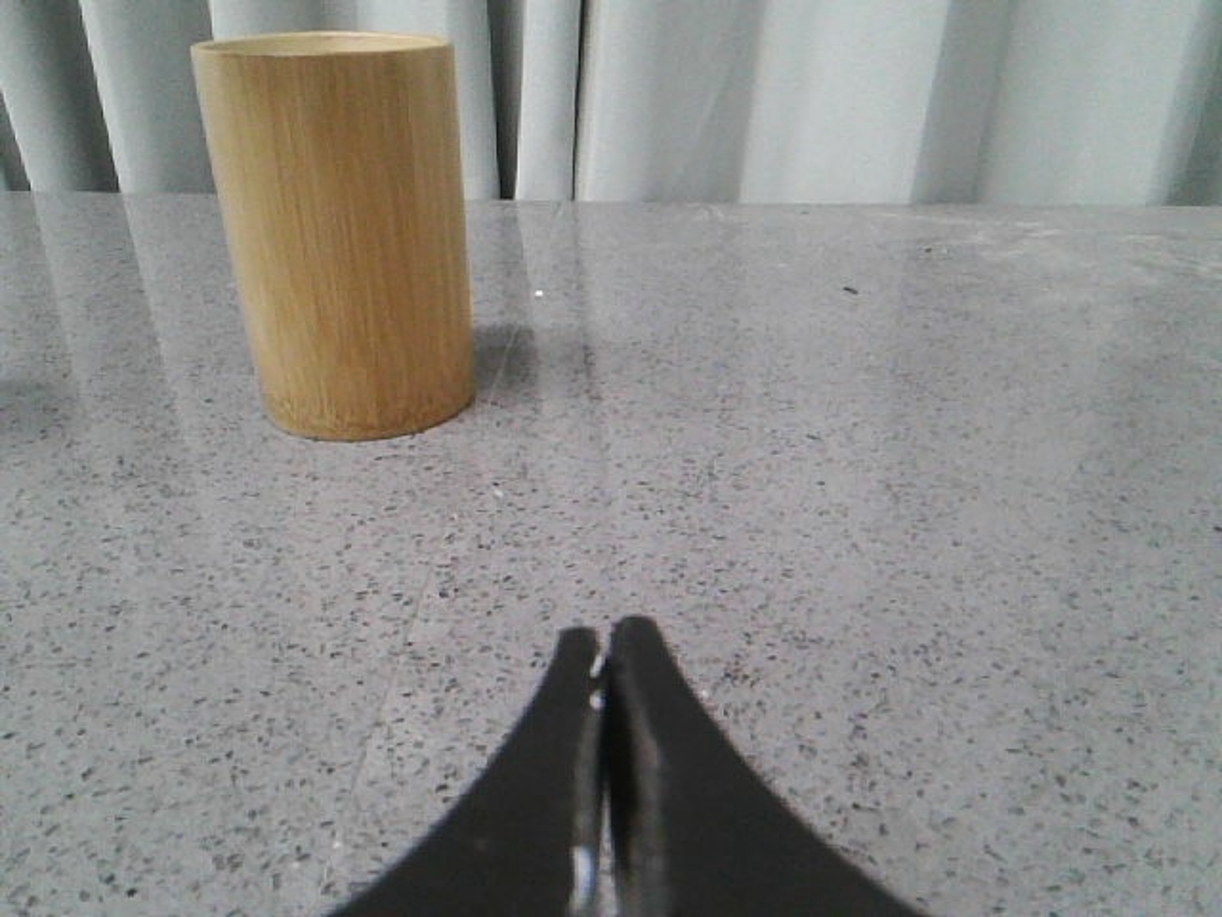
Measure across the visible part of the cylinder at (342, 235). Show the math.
Actual size: about 7.9 cm
Endpoints: (228, 245), (465, 225)
Size in pixels = sqrt((465 - 228)^2 + (245 - 225)^2) = 238 px
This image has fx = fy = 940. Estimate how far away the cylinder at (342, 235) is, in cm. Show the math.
Depth = focal length * actual size / size in pixels = 940 * 7.9 / 238 = 31.2 cm
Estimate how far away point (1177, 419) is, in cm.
35.5
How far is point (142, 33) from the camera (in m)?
0.64
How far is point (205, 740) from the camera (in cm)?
21.0
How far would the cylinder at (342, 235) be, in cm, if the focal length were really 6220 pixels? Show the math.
Depth = focal length * actual size / size in pixels = 6220 * 7.9 / 238 = 206.5 cm
